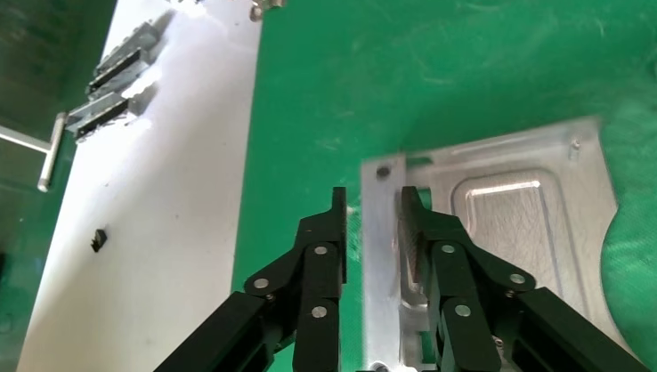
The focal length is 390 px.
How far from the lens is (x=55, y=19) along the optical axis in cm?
284.7

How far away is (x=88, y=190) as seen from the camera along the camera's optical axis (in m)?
0.554

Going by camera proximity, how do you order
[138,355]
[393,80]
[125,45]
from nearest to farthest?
1. [393,80]
2. [138,355]
3. [125,45]

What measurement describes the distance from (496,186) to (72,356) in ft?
1.614

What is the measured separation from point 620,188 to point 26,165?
2.876 m

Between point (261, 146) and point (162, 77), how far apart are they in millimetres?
384

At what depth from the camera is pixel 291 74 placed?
276 mm

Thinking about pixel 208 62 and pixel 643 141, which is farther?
pixel 208 62

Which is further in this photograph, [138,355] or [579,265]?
[138,355]

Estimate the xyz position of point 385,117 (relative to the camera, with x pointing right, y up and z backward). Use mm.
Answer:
(34, 40, -225)

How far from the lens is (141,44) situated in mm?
614

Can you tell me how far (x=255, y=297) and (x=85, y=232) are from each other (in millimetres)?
514

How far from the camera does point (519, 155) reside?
0.183 m

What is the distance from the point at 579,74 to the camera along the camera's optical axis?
0.594ft

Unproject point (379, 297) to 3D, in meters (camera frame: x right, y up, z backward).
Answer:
(0.025, -0.055, -0.189)

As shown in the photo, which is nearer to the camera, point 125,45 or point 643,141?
point 643,141

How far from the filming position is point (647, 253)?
5.82 inches

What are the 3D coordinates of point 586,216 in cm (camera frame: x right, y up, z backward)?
(11.3, -1.3, -16.3)

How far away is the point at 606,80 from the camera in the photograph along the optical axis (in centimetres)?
17.4

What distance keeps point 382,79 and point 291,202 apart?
0.305 feet

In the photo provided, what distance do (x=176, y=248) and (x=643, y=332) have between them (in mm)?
399

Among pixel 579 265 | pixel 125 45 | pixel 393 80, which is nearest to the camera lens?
pixel 579 265

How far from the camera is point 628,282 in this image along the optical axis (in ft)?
0.487
